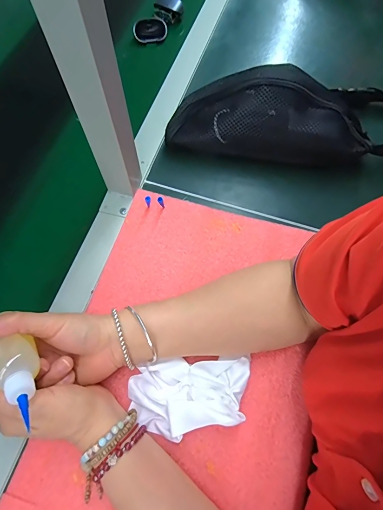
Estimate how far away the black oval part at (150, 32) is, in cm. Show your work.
Edges: (132, 30), (167, 30)
Actual span ≈ 6.2 cm
Span in pixels = 167 − 132 = 35 px
Focal length ≈ 310 px
Depth = focal length × actual span / span in pixels = 310 × 6.2 / 35 = 54.9 cm
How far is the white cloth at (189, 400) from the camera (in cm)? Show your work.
Edges: (128, 389), (245, 389)
Actual span ≈ 11.9 cm
Span in pixels = 245 − 128 = 117 px
Depth = focal length × actual span / span in pixels = 310 × 11.9 / 117 = 31.5 cm
